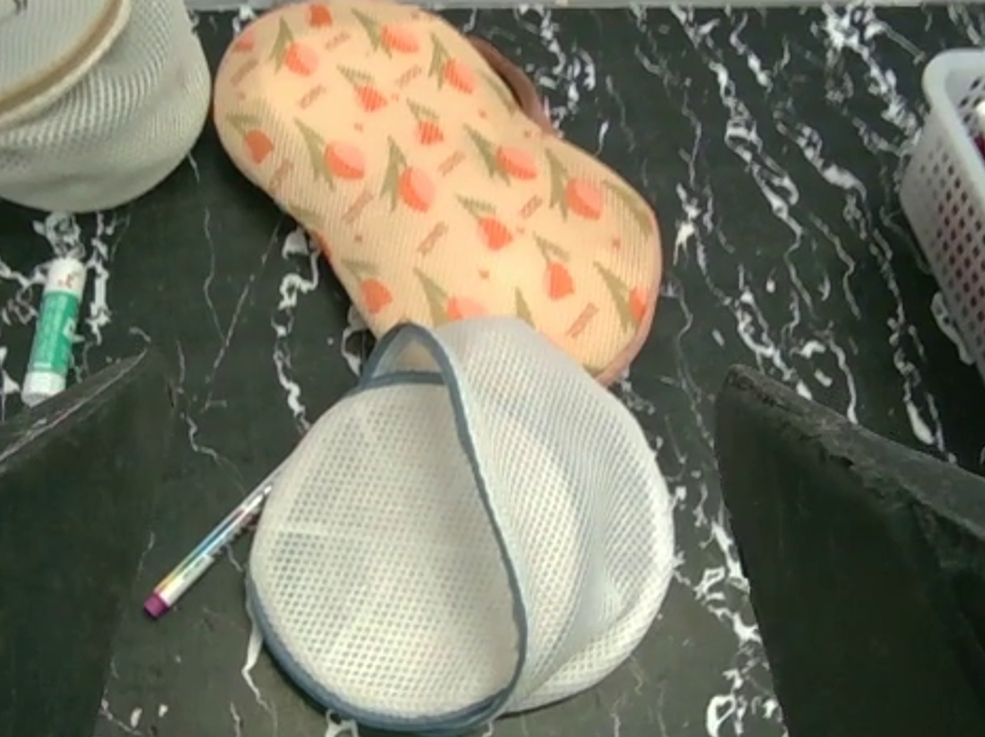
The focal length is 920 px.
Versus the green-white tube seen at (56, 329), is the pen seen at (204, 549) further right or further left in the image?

right

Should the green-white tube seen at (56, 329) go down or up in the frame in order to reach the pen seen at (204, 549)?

down

